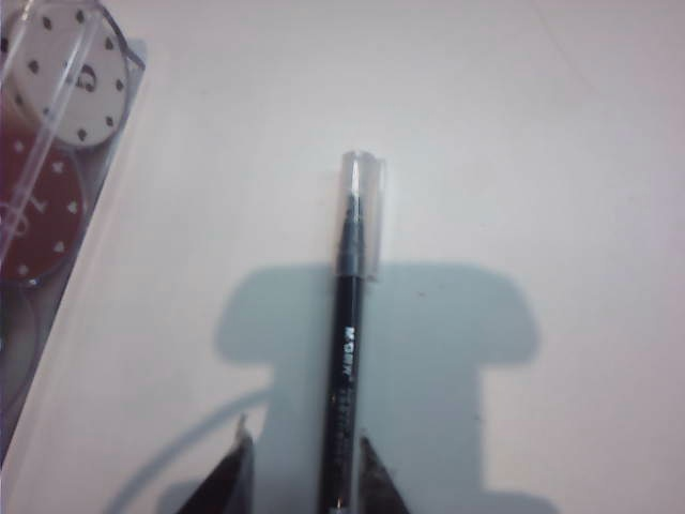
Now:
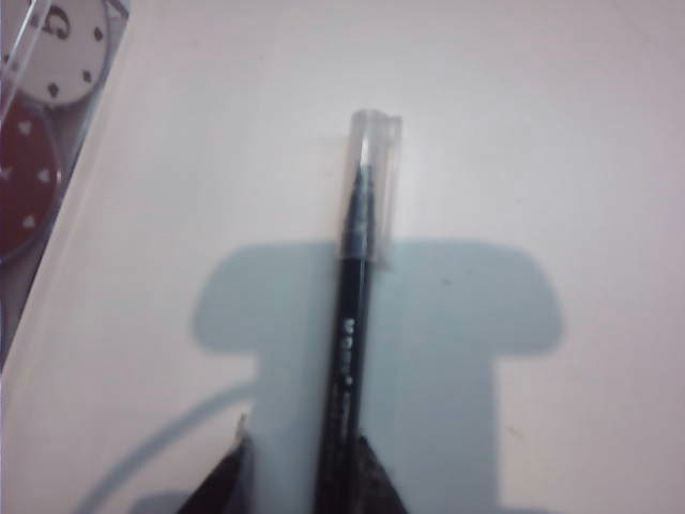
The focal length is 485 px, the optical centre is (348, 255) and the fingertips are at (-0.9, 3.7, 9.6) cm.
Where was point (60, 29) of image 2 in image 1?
[88, 83]
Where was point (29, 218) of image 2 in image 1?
[59, 244]
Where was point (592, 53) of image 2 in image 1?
[544, 98]
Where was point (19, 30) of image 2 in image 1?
[57, 87]
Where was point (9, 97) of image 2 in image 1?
[47, 143]
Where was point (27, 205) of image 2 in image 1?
[57, 233]
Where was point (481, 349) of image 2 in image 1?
[465, 359]
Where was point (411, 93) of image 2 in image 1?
[393, 136]
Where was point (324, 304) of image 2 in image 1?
[324, 316]
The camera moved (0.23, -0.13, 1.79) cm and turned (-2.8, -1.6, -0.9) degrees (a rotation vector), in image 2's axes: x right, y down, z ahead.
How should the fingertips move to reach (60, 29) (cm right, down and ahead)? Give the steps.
Match in image 1: (88, 83)
Lens distortion: small
Corrected for the turn = (88, 83) rotated by (2.8, 1.6, 0.9) degrees = (103, 55)
Disparity in x = 103 − 60 = 43 px
Pixels from centre = 103 − 348 = -245 px
Depth = (focal length × move right − pixels from centre × move ahead) / disparity = (485 × 0.23 − (-245) × 1.79) / 43 = (111.55 − (-438.55)) / 43 = 550.1 / 43 = 12.8 cm
Right of the camera = (x − centre x) × depth / focal length = (60 − 348) × 12.8 / 485 = -7.6 cm
Down from the camera = (y − centre y) × depth / focal length = (29 − 255) × 12.8 / 485 = -6.0 cm
Offset = (right, down, depth) − fingertips = (-7.6, -6.0, 12.8) − (-0.9, 3.7, 9.6) = (-6.7, -9.7, 3.2) cm
If I closed now, would that point be between the fingertips? no
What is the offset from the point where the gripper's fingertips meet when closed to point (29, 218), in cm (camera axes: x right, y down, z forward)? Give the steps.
Match in image 1: (59, 244)
Lens distortion: small
Corrected for the turn = (59, 244) rotated by (2.8, 1.6, 0.9) degrees = (77, 216)
Disparity in x = 77 − 29 = 48 px
Pixels from centre = 77 − 348 = -271 px
Depth = (focal length × move right − pixels from centre × move ahead) / disparity = (485 × 0.23 − (-271) × 1.79) / 48 = (111.55 − (-485.09)) / 48 = 596.64 / 48 = 12.4 cm
Right of the camera = (x − centre x) × depth / focal length = (29 − 348) × 12.4 / 485 = -8.2 cm
Down from the camera = (y − centre y) × depth / focal length = (218 − 255) × 12.4 / 485 = -0.9 cm
Offset = (right, down, depth) − fingertips = (-8.2, -0.9, 12.4) − (-0.9, 3.7, 9.6) = (-7.3, -4.6, 2.8) cm
If I closed now, would that point be between the fingertips? no
